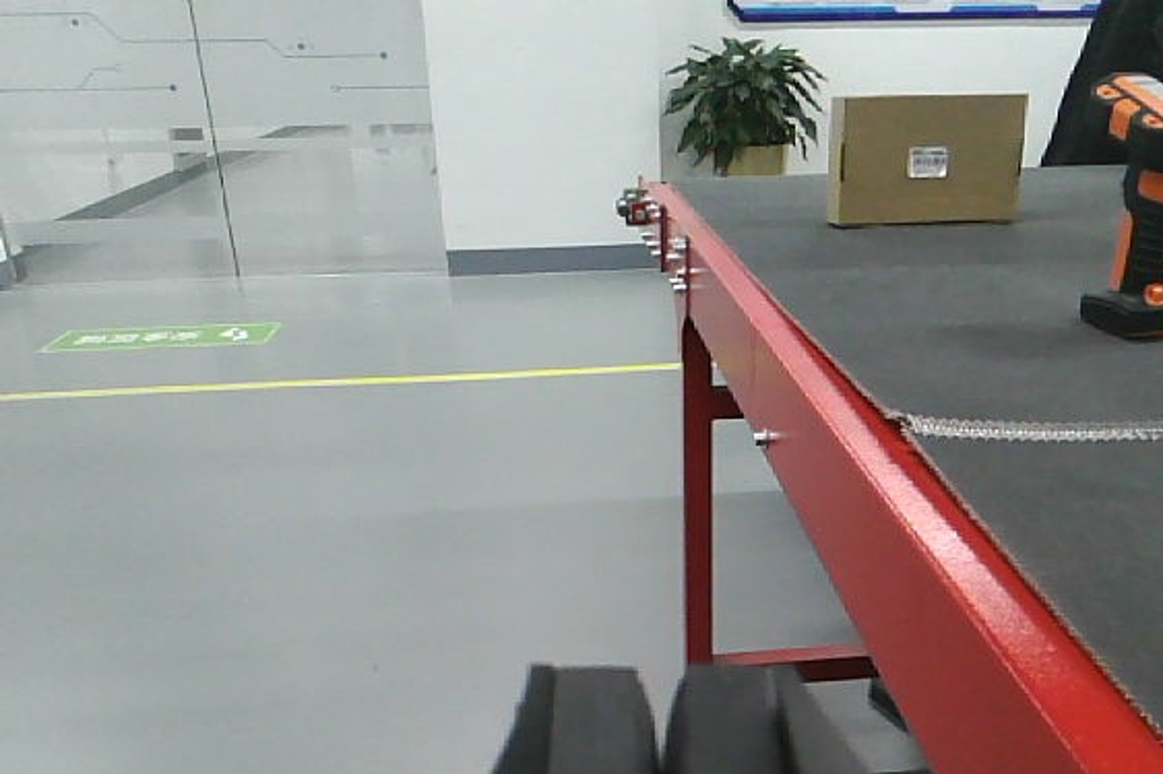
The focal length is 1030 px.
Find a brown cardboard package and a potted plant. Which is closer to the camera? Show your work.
Brown cardboard package: at (916, 159), depth ≈ 131.6 cm
Potted plant: at (746, 93), depth ≈ 400.7 cm
Compare the depths: 131.6 < 400.7
Answer: brown cardboard package
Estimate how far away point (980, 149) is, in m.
1.318
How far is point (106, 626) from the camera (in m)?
1.826
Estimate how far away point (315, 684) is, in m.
1.660
